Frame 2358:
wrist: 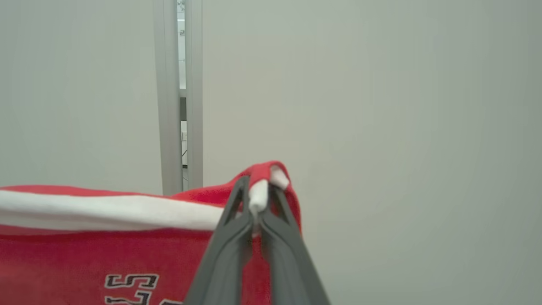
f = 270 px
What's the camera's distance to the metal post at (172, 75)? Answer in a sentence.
The metal post at (172, 75) lies at roughly 491 millimeters from the camera.
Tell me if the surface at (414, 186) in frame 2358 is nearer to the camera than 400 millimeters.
Nope.
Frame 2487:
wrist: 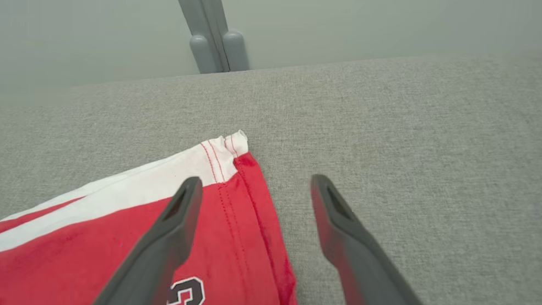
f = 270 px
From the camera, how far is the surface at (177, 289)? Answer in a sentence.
In this image, the depth of the surface at (177, 289) is roughly 142 millimeters.
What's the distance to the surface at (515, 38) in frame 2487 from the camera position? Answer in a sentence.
The surface at (515, 38) in frame 2487 lies at roughly 509 millimeters from the camera.
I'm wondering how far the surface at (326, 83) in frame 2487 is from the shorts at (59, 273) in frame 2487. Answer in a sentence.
The real-world distance between the shorts at (59, 273) in frame 2487 and the surface at (326, 83) in frame 2487 is approximately 244 millimeters.
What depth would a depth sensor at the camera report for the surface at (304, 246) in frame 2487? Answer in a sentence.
Seen from the camera, the surface at (304, 246) in frame 2487 lies at a depth of 164 millimeters.
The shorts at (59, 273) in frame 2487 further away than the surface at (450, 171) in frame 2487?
Nope.
